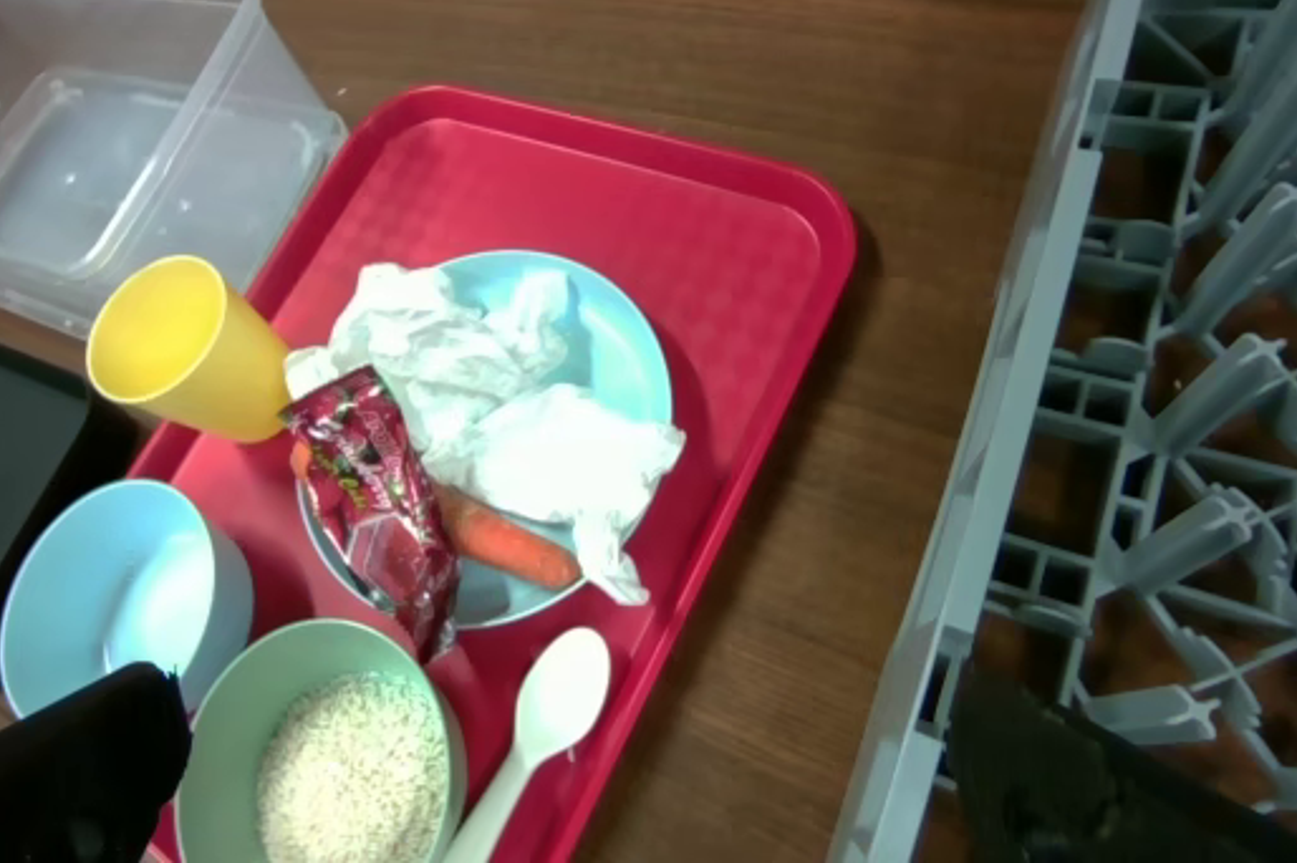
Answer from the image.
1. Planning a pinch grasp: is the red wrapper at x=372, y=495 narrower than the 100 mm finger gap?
yes
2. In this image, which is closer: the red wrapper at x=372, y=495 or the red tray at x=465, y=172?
Out of the red wrapper at x=372, y=495 and the red tray at x=465, y=172, closest to the camera is the red wrapper.
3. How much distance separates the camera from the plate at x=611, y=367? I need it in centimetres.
From the viewpoint of this photo, the plate at x=611, y=367 is 38.2 cm away.
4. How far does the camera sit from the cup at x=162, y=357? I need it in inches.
The cup at x=162, y=357 sits 16.1 in from the camera.
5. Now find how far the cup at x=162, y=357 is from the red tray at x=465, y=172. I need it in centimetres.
In the real scene, the red tray at x=465, y=172 and the cup at x=162, y=357 are separated by 19.0 cm, point to point.
